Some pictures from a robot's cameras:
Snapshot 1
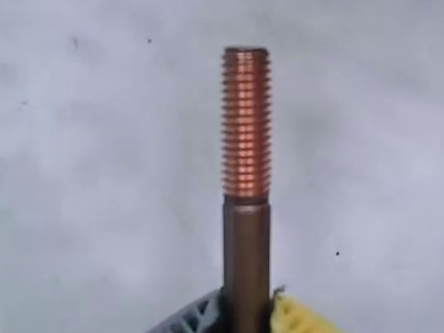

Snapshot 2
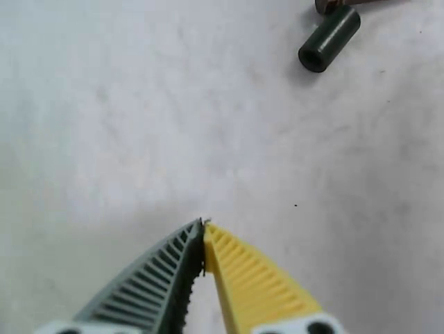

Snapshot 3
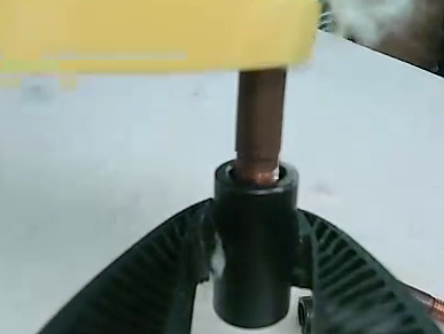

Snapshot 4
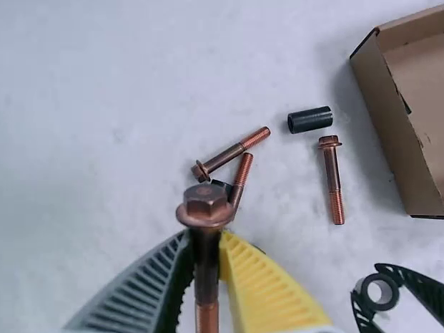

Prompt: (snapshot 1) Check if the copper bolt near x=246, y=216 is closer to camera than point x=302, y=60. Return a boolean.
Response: True

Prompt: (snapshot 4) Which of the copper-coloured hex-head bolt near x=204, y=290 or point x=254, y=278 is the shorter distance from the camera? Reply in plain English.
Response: Point x=254, y=278 sits closer.

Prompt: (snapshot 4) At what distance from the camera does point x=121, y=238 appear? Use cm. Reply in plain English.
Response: Close to 27.7 cm.

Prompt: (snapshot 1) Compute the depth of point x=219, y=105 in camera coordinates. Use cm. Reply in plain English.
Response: Close to 15.4 cm.

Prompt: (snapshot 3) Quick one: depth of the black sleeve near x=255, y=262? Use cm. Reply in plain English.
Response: Close to 12.4 cm.

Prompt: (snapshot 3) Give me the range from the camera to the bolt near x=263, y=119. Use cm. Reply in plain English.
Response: Estimated at 11.5 cm.

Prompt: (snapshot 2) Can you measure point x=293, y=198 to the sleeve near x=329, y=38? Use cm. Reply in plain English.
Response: It comes to 8.5 cm.

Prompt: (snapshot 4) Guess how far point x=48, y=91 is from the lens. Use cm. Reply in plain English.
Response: 29.3 cm or so.

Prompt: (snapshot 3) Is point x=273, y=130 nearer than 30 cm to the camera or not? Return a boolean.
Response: True

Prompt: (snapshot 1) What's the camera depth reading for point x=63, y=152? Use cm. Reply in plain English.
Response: It's about 16.1 cm away.

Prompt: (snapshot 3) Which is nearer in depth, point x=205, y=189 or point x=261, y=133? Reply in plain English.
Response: Point x=261, y=133, by the look of it.

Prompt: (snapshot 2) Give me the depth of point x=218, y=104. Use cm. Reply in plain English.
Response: It's about 17.0 cm away.

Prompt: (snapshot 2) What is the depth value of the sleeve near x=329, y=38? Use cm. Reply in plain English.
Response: It's roughly 16.3 cm from the lens.

